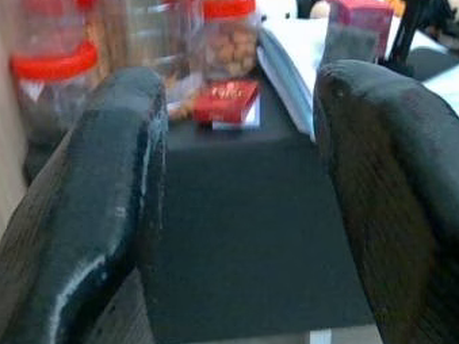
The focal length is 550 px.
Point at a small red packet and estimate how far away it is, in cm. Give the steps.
Pixel: (225, 100)
Edges: (194, 102), (253, 102)
Apparent size = 253 - 194 = 59 px
Physical size: about 7.6 cm
Distance = focal length * physical size / apparent size = 550 * 7.6 / 59 = 70.8 cm
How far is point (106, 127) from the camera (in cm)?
6.9
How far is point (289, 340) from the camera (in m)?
1.04
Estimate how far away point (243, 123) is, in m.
0.69
